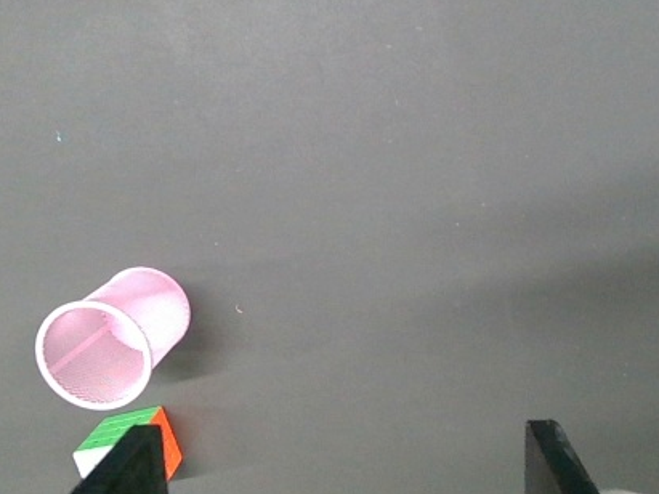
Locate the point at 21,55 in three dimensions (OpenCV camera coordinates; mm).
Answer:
(-254, -159, 532)

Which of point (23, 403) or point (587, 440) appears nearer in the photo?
point (587, 440)

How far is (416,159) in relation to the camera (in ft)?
1.667

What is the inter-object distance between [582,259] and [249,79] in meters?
0.316

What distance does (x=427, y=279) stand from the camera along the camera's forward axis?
53.6cm

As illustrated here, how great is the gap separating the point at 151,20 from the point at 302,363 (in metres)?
0.319

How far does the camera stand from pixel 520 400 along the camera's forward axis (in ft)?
1.819

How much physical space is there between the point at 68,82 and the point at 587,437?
0.551 metres

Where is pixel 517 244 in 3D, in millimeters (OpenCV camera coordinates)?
(159, -2, 515)

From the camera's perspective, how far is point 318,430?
592 mm

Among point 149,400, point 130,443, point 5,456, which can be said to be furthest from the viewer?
point 5,456

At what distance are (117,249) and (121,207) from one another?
0.127 ft

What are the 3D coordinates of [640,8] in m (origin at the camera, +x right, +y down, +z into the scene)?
(0.238, -0.183, 0.449)

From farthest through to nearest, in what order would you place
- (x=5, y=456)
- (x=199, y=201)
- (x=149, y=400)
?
1. (x=5, y=456)
2. (x=149, y=400)
3. (x=199, y=201)

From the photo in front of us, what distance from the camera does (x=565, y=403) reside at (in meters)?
0.549

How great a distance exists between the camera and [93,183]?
554mm

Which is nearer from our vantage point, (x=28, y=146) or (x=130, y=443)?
(x=130, y=443)

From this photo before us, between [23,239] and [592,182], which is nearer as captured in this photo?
[592,182]

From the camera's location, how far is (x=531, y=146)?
1.610 ft

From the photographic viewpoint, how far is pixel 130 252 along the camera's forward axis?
56.8 cm

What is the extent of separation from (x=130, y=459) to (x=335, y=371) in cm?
44.0

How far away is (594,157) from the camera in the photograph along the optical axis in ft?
1.593

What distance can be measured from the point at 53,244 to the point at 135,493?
48.3cm
